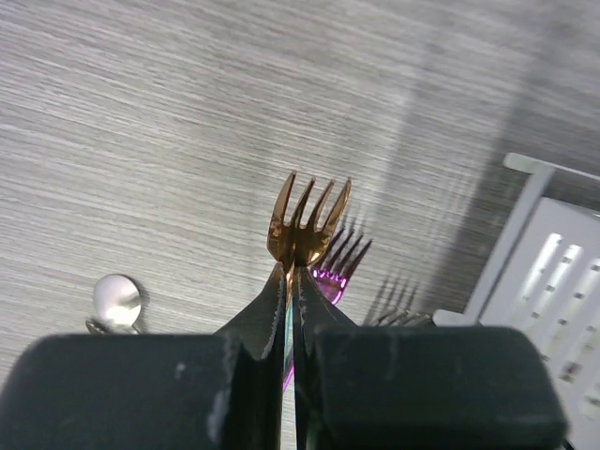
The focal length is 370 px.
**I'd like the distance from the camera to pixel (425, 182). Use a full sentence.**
Relative to the camera, pixel (425, 182) sits at a depth of 7.8 inches.

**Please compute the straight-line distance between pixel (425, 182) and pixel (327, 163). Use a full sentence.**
From pixel (425, 182) to pixel (327, 163) it is 2.1 inches.

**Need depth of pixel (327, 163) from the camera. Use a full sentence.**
Pixel (327, 163) lies at roughly 7.7 inches from the camera.

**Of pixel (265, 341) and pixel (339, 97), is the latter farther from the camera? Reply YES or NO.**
YES

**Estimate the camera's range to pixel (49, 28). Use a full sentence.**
The estimated depth of pixel (49, 28) from the camera is 6.8 inches.

